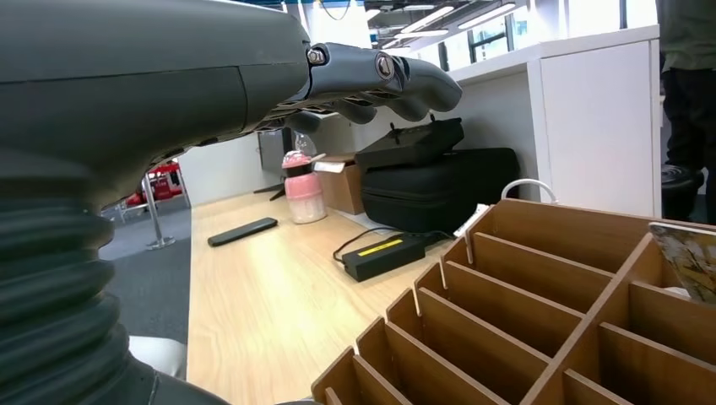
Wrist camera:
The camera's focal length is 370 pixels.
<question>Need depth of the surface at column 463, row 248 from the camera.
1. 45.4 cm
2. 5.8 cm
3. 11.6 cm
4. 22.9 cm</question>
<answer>4. 22.9 cm</answer>
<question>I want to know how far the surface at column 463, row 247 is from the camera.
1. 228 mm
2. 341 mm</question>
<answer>1. 228 mm</answer>
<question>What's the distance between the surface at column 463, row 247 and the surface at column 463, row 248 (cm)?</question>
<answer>0.1 cm.</answer>
